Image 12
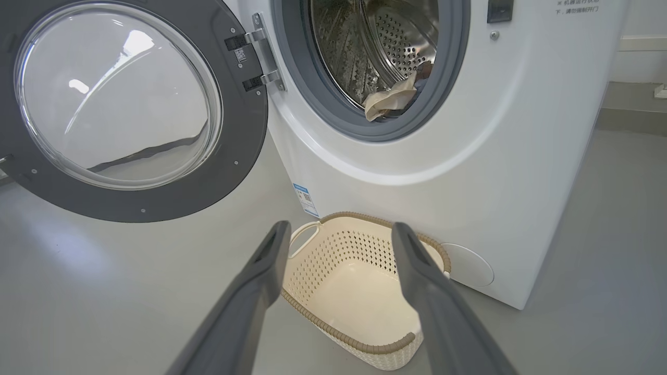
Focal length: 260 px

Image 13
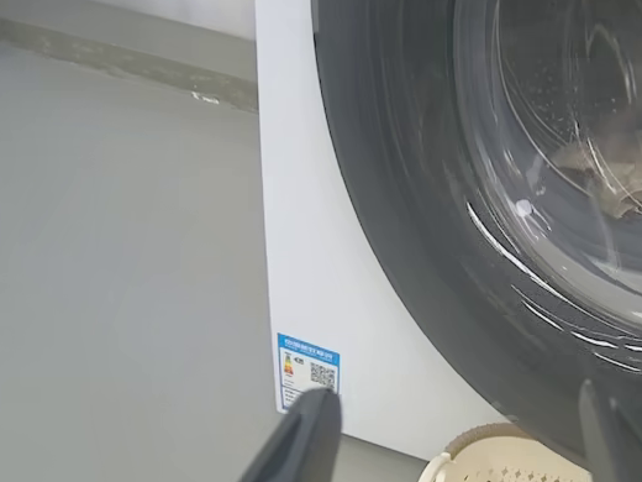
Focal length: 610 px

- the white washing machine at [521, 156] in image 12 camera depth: 26.9 cm
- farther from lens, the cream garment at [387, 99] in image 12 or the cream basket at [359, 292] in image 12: The cream basket
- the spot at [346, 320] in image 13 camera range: 54.8 cm
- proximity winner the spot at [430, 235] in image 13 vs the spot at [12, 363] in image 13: The spot at [430, 235] in image 13
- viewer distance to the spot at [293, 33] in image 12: 44.5 cm
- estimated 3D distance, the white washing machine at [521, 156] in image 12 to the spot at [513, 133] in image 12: 2.8 cm
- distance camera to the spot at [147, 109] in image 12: 42.4 cm
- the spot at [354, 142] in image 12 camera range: 47.2 cm
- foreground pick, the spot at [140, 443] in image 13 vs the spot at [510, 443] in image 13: The spot at [510, 443] in image 13
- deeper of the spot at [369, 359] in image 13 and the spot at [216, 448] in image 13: The spot at [216, 448] in image 13
